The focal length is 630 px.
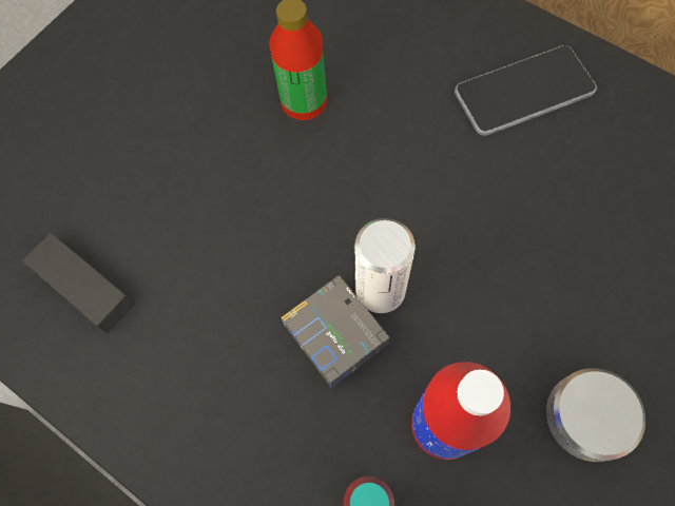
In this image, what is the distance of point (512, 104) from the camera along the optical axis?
0.754m

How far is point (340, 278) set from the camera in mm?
659

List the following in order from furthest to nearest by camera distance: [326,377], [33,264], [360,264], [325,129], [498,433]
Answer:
[325,129] → [33,264] → [326,377] → [360,264] → [498,433]

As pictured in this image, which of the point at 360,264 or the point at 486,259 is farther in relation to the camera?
the point at 486,259

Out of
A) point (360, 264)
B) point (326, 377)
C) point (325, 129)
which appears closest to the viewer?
point (360, 264)

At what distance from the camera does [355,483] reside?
52.2 centimetres

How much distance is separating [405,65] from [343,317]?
342 millimetres

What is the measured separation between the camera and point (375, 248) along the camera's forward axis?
558 millimetres

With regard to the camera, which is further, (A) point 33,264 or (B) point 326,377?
(A) point 33,264

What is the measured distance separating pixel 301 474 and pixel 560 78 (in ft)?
1.788

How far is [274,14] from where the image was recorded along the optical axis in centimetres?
82.6

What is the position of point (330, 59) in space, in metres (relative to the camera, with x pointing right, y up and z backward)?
(-0.009, 0.243, -0.797)

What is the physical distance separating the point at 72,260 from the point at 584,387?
536mm

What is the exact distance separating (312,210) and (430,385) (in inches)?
11.30

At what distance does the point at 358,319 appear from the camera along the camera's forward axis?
64.2cm

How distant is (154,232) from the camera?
71.8 centimetres

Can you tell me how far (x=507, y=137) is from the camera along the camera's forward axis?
2.452 ft

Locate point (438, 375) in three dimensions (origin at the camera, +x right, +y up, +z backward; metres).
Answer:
(0.080, -0.097, -0.502)

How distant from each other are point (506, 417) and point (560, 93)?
0.439m

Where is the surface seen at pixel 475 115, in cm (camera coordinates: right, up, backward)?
(16.3, 16.3, -75.0)

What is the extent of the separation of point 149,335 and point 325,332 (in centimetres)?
19.1

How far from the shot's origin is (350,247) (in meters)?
0.703
